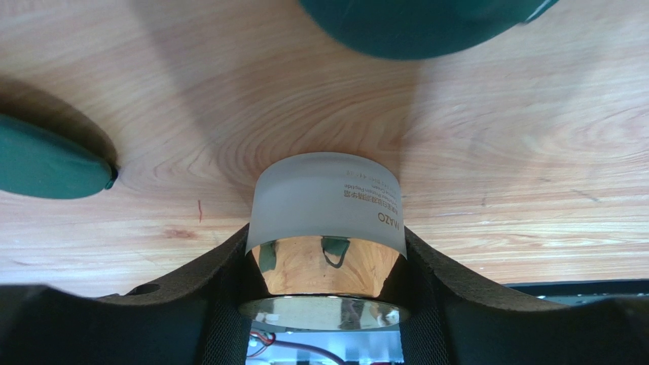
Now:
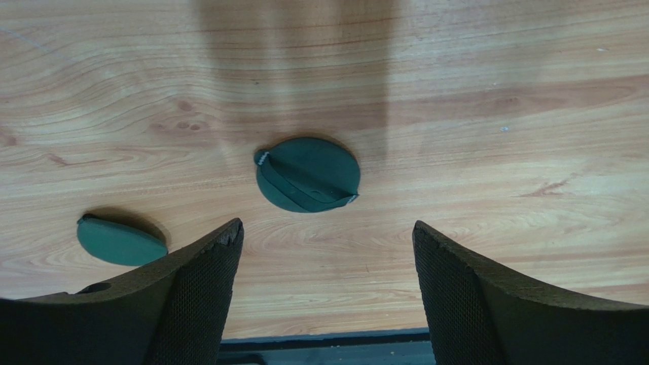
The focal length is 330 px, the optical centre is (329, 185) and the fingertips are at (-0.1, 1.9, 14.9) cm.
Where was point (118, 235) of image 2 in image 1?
out of view
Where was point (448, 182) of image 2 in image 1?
out of view
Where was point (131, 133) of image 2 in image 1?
out of view
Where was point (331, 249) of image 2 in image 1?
[430, 161]
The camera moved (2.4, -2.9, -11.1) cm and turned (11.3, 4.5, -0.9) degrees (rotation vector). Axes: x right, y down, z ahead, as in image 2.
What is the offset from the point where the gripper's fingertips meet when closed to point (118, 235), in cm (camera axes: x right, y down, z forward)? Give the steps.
Same point in image 1: out of view, so can't triangulate
Estimated depth ≈ 18.9 cm
Right of the camera = (x - centre x) * depth / focal length = (118 - 329) * 18.9 / 330 = -12.1 cm
Down from the camera = (y - centre y) * depth / focal length = (235 - 185) * 18.9 / 330 = 2.9 cm
From the fingertips = (right, down, depth) - fingertips = (-12.1, 2.9, 18.9) - (-0.1, 1.9, 14.9) = (-12.0, 1.0, 4.0) cm
Would closing now pinch that exact spot? no
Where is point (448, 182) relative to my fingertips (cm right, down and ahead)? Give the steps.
Same point in image 1: out of view, so can't triangulate
Estimated depth ≈ 18.2 cm
Right of the camera = (x - centre x) * depth / focal length = (448 - 329) * 18.2 / 330 = 6.6 cm
Down from the camera = (y - centre y) * depth / focal length = (182 - 185) * 18.2 / 330 = -0.2 cm
From the fingertips = (right, down, depth) - fingertips = (6.6, -0.2, 18.2) - (-0.1, 1.9, 14.9) = (6.7, -2.1, 3.3) cm
Would closing now pinch that exact spot? no
